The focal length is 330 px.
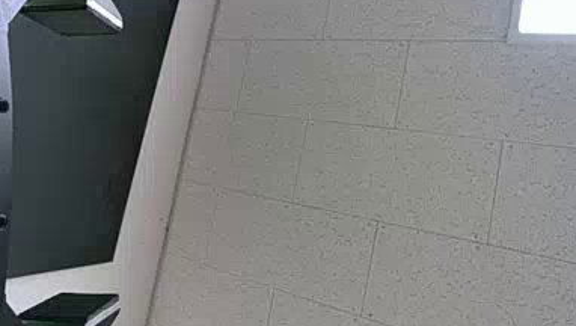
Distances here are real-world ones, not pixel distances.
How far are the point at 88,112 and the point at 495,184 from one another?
1.14m

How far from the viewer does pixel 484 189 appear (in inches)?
35.85

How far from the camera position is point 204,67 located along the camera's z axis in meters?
1.33

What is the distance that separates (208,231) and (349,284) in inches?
21.38

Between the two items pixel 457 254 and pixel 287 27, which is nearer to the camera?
pixel 457 254

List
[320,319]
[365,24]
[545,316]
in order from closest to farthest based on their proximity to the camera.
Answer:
[545,316]
[320,319]
[365,24]

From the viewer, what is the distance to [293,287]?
1.07 m

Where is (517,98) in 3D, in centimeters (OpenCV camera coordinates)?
(64.5, -18.0, 91.2)

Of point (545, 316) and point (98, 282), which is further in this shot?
point (98, 282)

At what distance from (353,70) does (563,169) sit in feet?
2.13

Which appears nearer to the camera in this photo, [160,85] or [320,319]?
[320,319]

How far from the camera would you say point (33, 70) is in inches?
29.37

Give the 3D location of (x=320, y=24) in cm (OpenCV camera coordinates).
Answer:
(11.6, -49.5, 116.9)

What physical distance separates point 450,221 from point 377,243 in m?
0.22

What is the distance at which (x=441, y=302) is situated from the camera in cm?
90.8

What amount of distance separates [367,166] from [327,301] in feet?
1.45

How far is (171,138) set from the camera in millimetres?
1229

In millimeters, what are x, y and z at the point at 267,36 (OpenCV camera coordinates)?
(-78, -481, 1245)

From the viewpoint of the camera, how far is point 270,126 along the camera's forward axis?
3.889 ft

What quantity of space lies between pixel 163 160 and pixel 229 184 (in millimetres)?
264

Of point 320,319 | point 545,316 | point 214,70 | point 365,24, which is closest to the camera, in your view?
point 545,316

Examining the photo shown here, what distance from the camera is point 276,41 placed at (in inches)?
48.29

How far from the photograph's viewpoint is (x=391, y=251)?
0.98 metres
